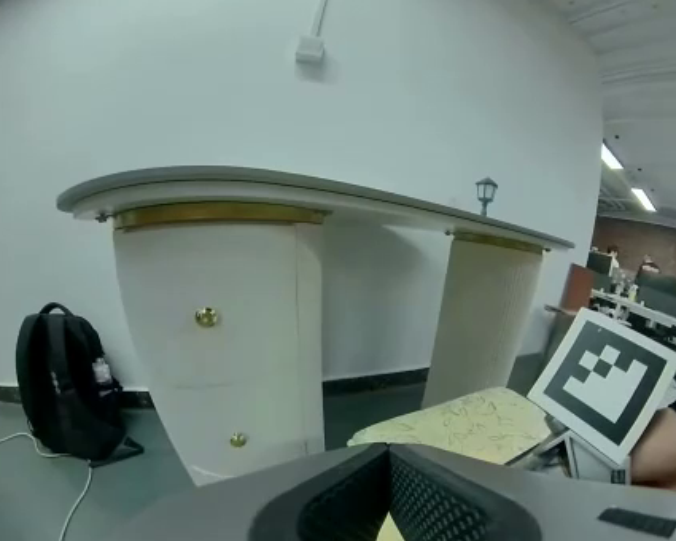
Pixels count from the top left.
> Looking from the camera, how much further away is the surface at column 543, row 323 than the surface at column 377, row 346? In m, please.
0.207 meters.
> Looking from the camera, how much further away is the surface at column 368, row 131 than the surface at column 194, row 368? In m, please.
0.524 meters.
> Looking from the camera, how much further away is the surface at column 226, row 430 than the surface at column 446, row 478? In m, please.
0.280 meters.
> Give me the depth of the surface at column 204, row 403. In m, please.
0.322 meters.
